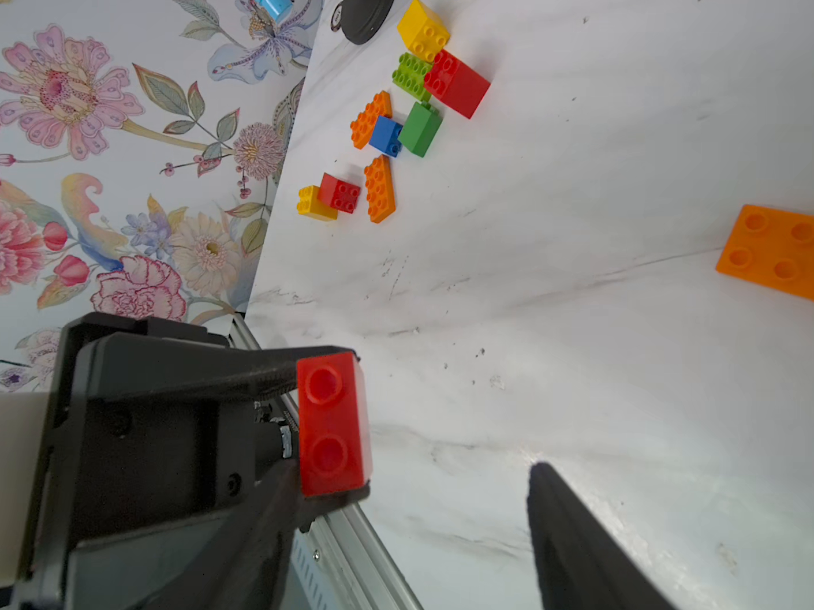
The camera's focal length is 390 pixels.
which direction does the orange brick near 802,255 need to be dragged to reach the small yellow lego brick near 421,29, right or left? left
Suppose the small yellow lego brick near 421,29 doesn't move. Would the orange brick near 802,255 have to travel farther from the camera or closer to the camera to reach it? farther
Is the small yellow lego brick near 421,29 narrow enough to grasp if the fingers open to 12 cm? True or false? True.
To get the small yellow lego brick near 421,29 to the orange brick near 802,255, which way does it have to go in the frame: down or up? down
